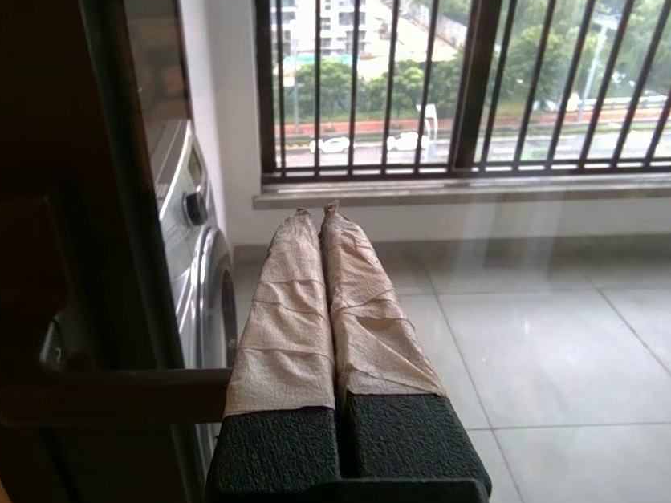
Which is at a greater distance from the camera, the spot at pixel x=464, y=277 or the spot at pixel x=501, y=400?
A: the spot at pixel x=464, y=277
B: the spot at pixel x=501, y=400
A

Report the depth value at the spot at pixel x=619, y=411.
A: 5.3 ft
B: 8.5 ft
A

Length of the straight line joining the spot at pixel x=491, y=255 and the spot at pixel x=499, y=310?
A: 0.5 ft
B: 1.0 ft
B

which is nearer, the spot at pixel x=507, y=440 or the spot at pixel x=499, y=310
A: the spot at pixel x=499, y=310
B: the spot at pixel x=507, y=440
B

Find the distance between the spot at pixel x=491, y=255 and the camera.
A: 7.2 ft
B: 3.9 ft
A

Give an estimate of the distance between the spot at pixel x=559, y=252 and the spot at pixel x=464, y=277.
A: 1.5 ft
B: 2.8 ft
A

